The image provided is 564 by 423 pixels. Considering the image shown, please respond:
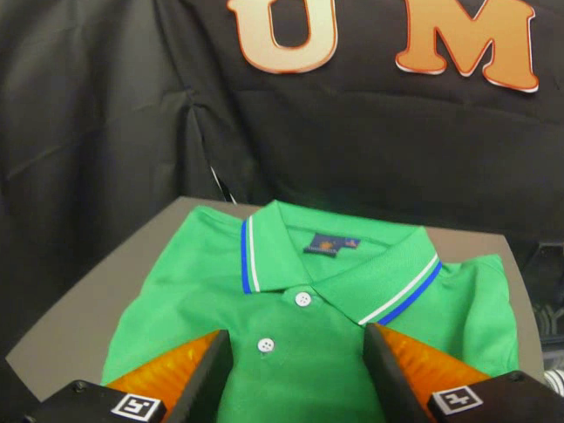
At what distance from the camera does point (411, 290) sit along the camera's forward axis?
0.579 ft

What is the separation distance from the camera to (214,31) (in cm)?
66.8

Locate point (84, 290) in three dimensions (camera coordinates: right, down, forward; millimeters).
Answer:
(-214, 96, 234)

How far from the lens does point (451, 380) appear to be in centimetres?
7.2

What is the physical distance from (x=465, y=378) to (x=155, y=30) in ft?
3.294

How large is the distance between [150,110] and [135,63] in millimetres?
178

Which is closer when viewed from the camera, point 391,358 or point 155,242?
point 391,358

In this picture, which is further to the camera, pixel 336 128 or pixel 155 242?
pixel 336 128

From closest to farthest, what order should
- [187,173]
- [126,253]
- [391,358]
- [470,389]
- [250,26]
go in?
[470,389] → [391,358] → [126,253] → [250,26] → [187,173]

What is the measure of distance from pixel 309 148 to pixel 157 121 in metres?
0.462

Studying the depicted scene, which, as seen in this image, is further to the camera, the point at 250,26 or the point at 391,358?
the point at 250,26

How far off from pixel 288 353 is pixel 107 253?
0.697 metres

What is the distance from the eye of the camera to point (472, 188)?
652 mm

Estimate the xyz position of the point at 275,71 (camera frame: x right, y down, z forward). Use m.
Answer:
(-0.024, -0.446, 0.694)

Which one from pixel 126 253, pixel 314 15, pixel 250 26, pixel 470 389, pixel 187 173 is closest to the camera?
pixel 470 389

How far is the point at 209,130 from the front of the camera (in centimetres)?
84.5

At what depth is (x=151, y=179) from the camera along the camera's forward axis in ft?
2.448

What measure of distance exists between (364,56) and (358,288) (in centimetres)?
65.6

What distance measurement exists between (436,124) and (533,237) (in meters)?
0.541

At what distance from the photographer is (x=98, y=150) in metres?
0.582

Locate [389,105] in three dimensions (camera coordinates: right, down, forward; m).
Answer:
(0.269, -0.310, 0.632)

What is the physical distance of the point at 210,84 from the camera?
2.541 ft

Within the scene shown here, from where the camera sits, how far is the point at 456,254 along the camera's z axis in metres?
0.225
